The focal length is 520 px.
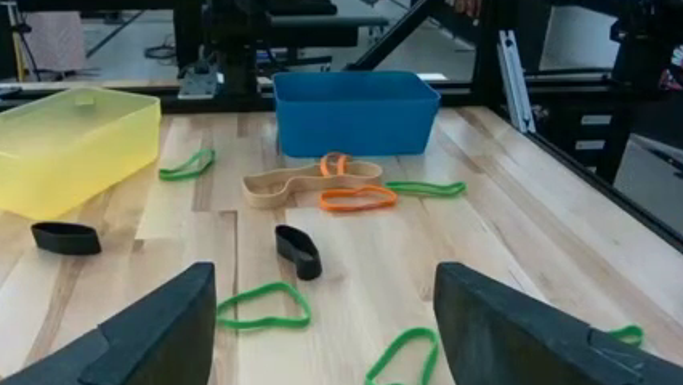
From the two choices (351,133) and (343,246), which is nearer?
(343,246)

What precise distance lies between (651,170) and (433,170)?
7.806 ft

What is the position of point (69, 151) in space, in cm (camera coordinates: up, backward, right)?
(3.7, -44.5, -24.7)

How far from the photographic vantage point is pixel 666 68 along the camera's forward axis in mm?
801

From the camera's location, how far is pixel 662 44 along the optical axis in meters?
0.776

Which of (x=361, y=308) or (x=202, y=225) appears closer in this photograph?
(x=361, y=308)

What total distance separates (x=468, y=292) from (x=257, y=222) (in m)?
0.384

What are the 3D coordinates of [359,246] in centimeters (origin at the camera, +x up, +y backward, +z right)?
(-4.5, -43.9, 1.4)

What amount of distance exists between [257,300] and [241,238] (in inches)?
3.30

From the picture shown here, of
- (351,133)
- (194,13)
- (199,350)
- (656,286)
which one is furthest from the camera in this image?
(194,13)

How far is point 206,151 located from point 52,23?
364.0 centimetres

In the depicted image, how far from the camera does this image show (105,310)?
345 mm

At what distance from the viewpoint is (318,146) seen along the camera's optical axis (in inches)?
23.40

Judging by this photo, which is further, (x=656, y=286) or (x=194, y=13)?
(x=194, y=13)

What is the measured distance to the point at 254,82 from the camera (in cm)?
72.6

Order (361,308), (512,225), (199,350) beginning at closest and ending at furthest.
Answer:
(199,350)
(361,308)
(512,225)

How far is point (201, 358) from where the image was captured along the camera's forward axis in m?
0.090

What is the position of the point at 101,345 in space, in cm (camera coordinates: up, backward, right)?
(-2.0, -6.5, -3.2)

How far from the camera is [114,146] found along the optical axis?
500mm

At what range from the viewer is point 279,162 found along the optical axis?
0.582 meters

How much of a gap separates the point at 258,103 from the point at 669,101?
0.618m

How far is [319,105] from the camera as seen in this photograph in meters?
0.572

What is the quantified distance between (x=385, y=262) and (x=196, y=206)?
18.7 cm
